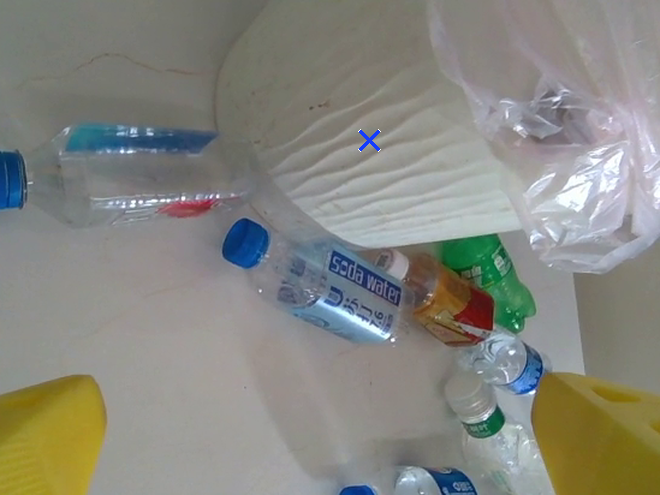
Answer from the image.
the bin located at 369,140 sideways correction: 29 mm right
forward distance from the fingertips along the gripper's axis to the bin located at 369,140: 180 mm
